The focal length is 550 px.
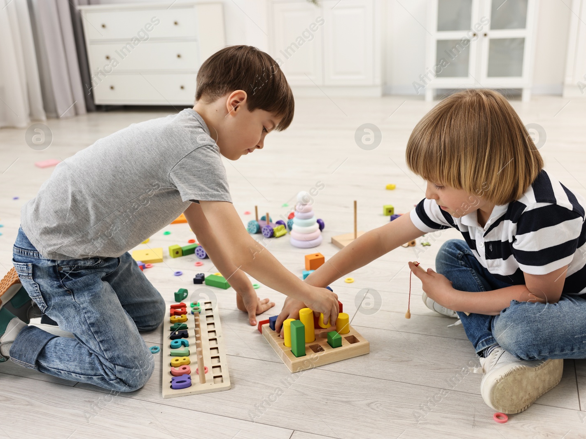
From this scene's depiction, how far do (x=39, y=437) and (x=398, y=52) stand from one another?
3594 mm

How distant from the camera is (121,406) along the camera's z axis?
2.79 ft

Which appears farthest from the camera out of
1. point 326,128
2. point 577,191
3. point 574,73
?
point 574,73

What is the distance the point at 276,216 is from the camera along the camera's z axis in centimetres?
165

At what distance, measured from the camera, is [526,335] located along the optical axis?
2.62 feet

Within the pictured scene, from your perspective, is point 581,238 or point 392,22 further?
point 392,22

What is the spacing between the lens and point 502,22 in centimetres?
330

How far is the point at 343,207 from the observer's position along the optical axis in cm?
171

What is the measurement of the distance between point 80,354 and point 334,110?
279 centimetres

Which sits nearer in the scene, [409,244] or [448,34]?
[409,244]

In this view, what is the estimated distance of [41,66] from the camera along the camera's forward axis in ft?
11.3

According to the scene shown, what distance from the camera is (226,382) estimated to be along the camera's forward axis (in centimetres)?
89

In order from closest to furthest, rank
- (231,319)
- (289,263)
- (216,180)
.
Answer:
(216,180)
(231,319)
(289,263)

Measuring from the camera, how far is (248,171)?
2160mm

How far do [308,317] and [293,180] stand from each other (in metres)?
1.09

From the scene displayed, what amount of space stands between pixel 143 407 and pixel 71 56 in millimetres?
3095

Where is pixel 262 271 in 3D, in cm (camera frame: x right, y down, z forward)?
(-5, 8, 85)

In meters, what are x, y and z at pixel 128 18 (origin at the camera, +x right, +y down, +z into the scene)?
(-1.01, -1.23, 3.37)

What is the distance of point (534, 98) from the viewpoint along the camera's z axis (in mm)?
3505

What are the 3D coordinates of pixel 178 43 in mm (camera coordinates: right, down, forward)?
(-700, -1075, 3371)

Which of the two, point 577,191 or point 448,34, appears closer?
point 577,191

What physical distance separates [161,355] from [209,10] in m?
2.74

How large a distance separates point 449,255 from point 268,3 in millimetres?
3231
